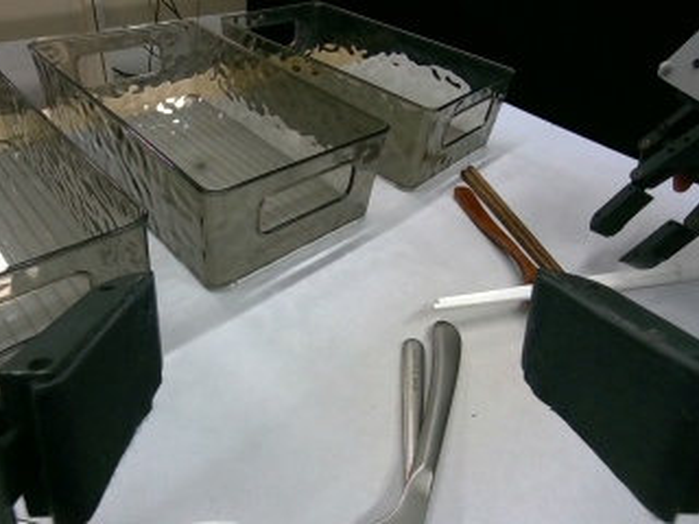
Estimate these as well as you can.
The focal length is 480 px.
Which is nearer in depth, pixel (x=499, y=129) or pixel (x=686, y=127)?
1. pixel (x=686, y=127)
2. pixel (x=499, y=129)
1
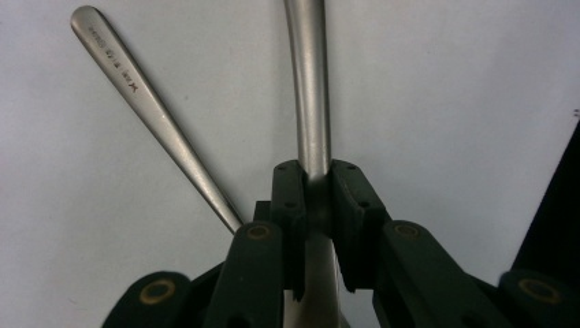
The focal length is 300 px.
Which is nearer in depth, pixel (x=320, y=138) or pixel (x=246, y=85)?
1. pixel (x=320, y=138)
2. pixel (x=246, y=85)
1
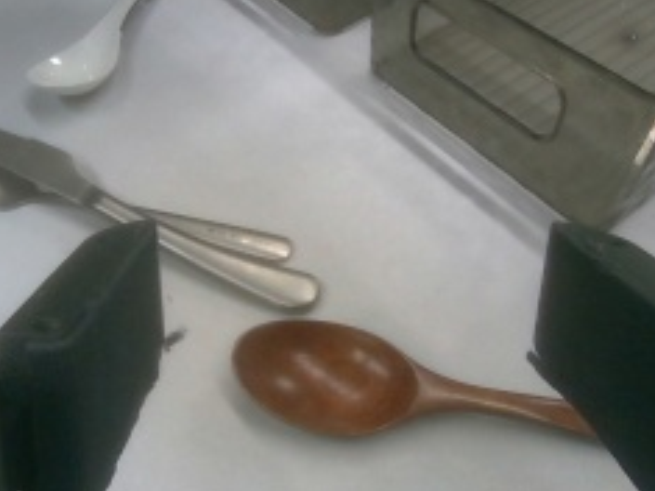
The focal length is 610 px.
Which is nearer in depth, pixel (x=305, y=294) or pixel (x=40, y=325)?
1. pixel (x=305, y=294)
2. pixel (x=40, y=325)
2
